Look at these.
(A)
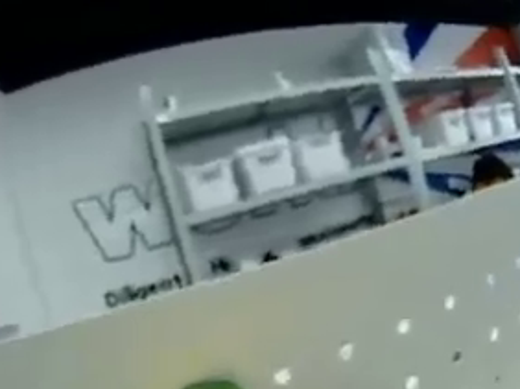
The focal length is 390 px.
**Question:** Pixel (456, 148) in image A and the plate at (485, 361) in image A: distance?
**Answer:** around 9.2 feet

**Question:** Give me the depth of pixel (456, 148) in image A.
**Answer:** around 8.5 feet

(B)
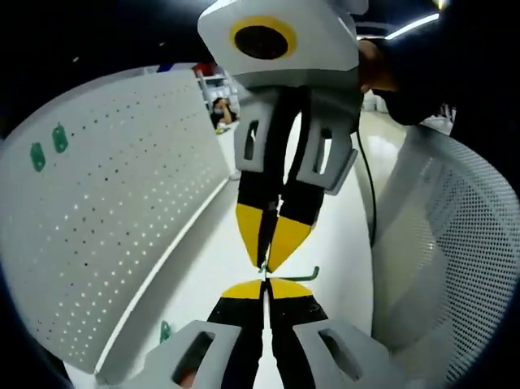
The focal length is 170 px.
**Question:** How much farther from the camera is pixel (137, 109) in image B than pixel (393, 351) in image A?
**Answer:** 0.4 feet

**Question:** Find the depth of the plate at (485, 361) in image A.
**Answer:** around 0.5 feet

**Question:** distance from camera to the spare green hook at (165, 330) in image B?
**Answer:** around 0.5 feet

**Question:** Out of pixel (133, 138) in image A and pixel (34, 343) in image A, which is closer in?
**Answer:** pixel (34, 343) in image A

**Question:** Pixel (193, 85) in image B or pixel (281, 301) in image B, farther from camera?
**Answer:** pixel (193, 85) in image B

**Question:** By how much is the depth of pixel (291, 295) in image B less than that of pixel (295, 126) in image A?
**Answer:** 9.1 feet

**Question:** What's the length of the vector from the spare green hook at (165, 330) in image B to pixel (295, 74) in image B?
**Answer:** around 1.0 feet

